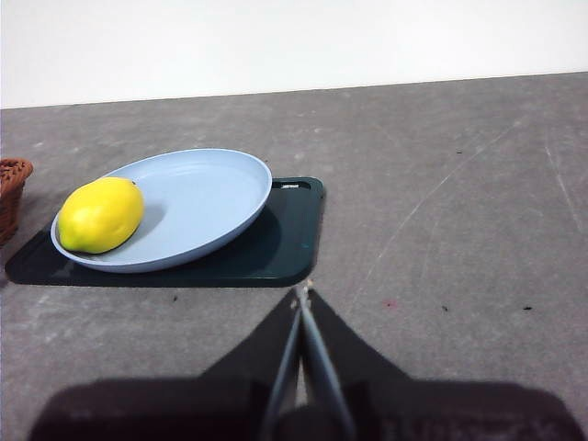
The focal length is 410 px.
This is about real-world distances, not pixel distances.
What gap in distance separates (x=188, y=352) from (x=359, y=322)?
0.114 metres

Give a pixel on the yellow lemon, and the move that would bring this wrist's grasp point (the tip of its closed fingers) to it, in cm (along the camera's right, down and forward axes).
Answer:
(99, 216), offset (-16.4, -3.2, 21.3)

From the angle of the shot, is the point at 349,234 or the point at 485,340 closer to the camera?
the point at 485,340

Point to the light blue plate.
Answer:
(207, 197)

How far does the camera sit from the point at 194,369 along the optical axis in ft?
0.850

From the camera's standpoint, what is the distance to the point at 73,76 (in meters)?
0.778

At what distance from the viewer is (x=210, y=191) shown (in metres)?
0.427

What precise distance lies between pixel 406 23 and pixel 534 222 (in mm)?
451

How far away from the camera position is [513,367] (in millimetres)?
240

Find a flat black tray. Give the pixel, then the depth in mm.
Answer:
(286,239), 358 mm

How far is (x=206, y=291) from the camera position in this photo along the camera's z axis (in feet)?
1.045

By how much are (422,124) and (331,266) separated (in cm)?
31.3

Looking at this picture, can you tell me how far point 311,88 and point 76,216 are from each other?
51.1cm

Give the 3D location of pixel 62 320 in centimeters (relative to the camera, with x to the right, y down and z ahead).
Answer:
(-17.7, 7.5, 30.8)

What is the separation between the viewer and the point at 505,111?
564mm

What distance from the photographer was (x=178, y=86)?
30.16 inches

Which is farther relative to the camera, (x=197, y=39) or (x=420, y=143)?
(x=197, y=39)

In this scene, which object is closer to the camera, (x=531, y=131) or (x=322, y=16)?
(x=531, y=131)

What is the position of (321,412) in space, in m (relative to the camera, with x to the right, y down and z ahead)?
(0.005, 0.044, 0.095)

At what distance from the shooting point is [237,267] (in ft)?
1.086
